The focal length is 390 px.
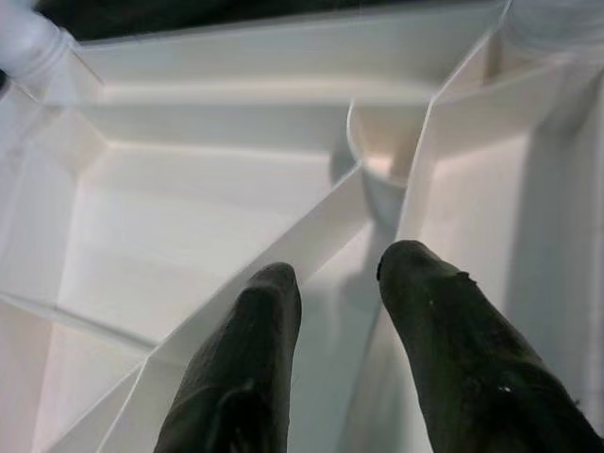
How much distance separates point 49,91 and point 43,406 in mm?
166

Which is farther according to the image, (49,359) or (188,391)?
(49,359)

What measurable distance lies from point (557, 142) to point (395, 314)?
0.100m

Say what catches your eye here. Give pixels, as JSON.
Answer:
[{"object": "round socket", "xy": [382, 156]}]

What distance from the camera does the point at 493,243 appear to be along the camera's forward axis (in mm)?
133

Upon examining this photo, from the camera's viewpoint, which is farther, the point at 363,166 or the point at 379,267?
the point at 363,166

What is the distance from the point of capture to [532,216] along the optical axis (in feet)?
0.436

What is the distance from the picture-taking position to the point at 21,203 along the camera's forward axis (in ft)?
0.642

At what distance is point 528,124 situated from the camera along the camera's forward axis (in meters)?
0.145

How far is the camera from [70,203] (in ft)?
0.727

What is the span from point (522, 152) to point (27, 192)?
0.773ft

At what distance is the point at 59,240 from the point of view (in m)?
0.209

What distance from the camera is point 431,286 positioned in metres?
0.075

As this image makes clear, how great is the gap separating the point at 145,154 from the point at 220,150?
0.056 meters

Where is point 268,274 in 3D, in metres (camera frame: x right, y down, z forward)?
(-0.009, 0.011, 0.089)

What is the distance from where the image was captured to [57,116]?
21.7cm

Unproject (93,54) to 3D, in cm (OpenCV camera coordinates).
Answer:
(-12.1, -9.8, 21.7)

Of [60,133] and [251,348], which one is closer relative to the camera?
[251,348]
